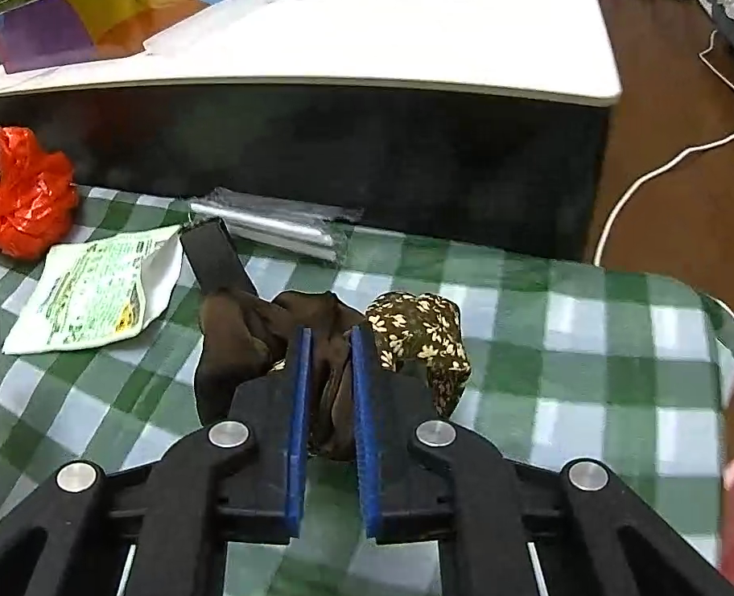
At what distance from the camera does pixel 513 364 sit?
221 mm

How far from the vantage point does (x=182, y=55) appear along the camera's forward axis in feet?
0.901

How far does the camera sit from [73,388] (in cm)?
23.6

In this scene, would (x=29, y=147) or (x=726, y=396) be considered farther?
(x=29, y=147)

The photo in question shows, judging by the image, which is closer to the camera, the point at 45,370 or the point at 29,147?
the point at 45,370

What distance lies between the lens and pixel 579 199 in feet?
0.744

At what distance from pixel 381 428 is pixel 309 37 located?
0.817 feet

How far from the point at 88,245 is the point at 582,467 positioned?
342 millimetres

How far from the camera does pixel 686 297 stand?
0.225 m

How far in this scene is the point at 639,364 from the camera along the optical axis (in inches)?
8.17

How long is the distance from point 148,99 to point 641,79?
1.146 metres

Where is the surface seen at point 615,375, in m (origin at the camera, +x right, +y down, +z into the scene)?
(0.115, 0.039, 0.207)

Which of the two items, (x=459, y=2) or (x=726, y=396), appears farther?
(x=459, y=2)

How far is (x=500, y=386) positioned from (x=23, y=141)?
1.105ft

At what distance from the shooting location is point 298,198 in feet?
0.954

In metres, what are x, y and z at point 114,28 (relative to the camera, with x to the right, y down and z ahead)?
(-0.179, -0.186, 0.278)

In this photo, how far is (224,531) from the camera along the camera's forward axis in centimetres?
6.8

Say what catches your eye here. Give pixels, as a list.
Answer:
- brown floral scrunchie (331,345)
